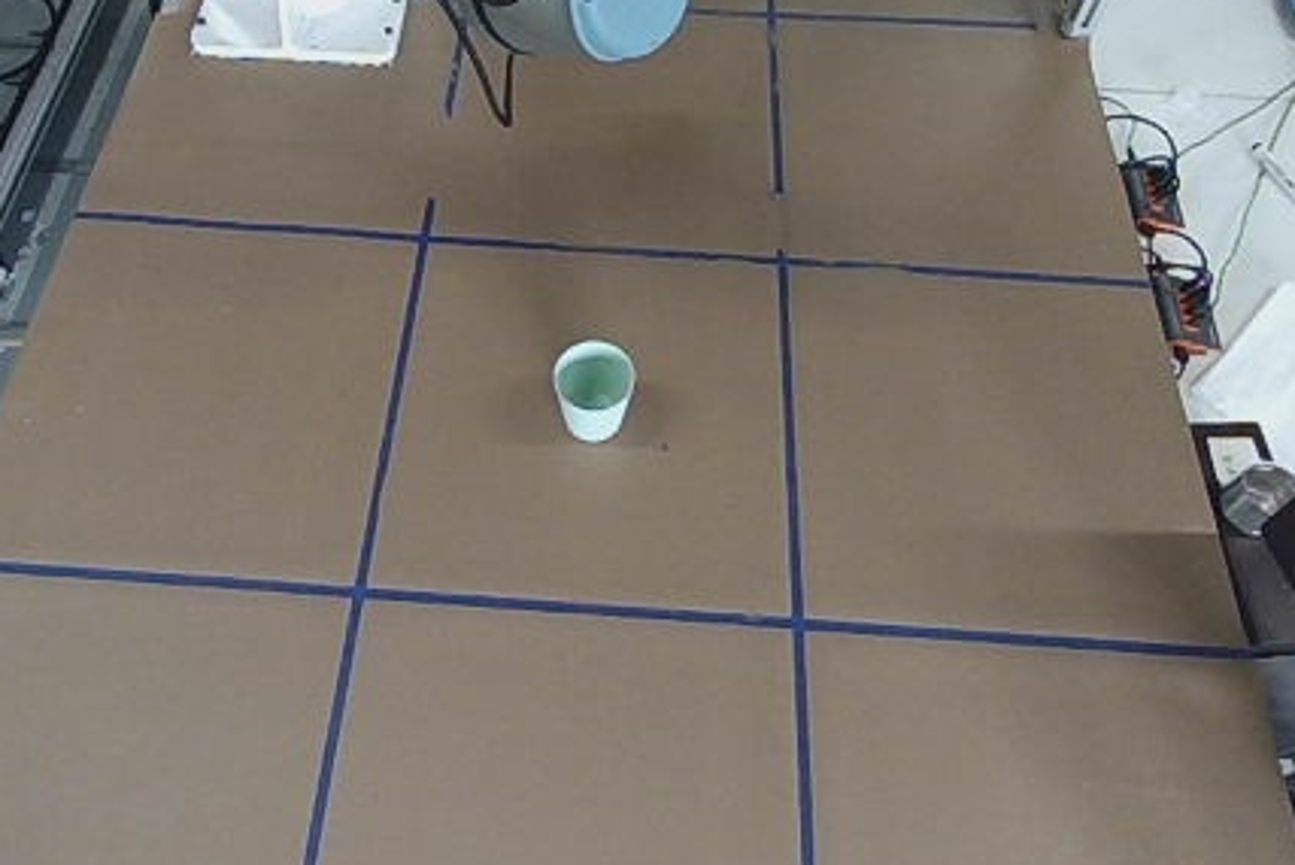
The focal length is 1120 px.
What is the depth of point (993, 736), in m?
0.95
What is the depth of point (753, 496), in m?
1.08
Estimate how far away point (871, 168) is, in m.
1.31
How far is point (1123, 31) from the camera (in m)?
1.60
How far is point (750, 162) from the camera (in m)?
1.32
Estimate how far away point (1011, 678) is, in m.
0.98
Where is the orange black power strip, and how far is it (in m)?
(1175, 271), 1.300 m
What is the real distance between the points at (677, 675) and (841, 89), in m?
0.75
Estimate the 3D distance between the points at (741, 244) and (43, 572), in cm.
77.7
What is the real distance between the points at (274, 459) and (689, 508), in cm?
40.7
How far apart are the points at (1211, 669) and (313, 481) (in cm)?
83.0
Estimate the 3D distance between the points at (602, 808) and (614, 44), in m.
0.61
